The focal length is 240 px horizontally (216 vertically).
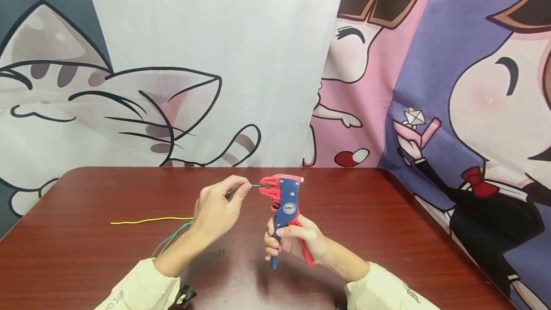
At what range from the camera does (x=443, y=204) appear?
62.1 centimetres

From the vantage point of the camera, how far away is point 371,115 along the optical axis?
0.704 metres

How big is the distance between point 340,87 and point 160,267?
23.29 inches

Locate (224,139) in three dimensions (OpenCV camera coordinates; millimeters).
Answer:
(-146, -50, 677)

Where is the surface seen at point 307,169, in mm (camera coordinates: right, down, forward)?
(106, 52, 802)

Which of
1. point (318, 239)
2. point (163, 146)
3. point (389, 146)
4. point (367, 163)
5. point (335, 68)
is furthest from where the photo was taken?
point (367, 163)

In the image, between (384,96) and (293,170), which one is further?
(293,170)

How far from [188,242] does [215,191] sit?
0.089 m

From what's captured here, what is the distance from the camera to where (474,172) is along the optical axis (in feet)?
1.622

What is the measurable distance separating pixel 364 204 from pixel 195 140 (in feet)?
1.676

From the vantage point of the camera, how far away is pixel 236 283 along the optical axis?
45.1cm

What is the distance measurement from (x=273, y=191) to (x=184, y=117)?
0.373 metres

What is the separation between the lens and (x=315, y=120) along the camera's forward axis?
69.3 cm

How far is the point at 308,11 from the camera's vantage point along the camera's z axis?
50.8cm

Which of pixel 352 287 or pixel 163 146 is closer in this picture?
pixel 352 287

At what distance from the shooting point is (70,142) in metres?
0.593

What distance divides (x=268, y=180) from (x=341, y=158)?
45.9cm

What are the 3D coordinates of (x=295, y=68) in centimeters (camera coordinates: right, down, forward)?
(4.8, -23.2, 58.1)

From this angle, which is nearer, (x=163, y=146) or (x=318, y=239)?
(x=318, y=239)

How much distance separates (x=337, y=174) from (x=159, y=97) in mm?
584

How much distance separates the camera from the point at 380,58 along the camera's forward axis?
0.617 metres

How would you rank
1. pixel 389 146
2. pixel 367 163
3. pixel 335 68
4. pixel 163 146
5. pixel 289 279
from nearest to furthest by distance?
pixel 289 279 → pixel 335 68 → pixel 163 146 → pixel 389 146 → pixel 367 163

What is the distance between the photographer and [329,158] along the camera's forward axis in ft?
2.582
